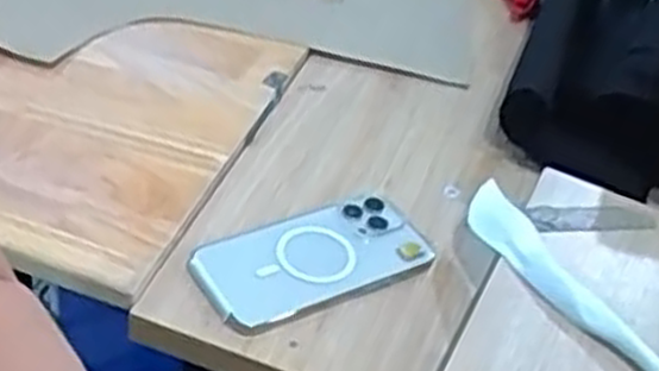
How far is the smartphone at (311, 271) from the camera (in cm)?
63.3
